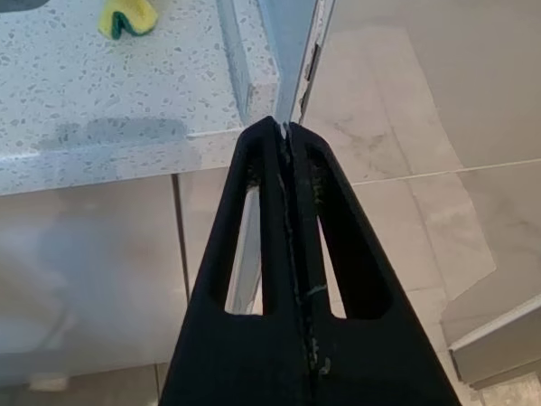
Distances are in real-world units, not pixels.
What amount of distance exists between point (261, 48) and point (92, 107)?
3.84 inches

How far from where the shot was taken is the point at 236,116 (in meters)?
0.321

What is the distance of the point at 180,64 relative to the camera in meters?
0.329

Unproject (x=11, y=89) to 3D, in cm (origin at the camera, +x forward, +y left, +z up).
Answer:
(30.9, 14.4, 6.2)

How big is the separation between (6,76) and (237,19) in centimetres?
13.3

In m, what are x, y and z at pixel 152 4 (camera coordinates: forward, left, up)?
(0.343, 0.073, 0.120)

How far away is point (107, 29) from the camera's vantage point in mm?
325

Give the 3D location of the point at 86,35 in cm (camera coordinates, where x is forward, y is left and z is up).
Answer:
(32.9, 10.9, 9.8)

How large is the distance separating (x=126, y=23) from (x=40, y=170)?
9.9cm

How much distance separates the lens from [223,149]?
0.323 m

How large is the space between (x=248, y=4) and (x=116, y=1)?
77 mm

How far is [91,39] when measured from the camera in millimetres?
328

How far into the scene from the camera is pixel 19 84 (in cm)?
31.1

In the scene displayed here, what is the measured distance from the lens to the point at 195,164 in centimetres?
32.5

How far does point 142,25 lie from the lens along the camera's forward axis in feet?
1.065

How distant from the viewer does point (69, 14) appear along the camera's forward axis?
0.333 m
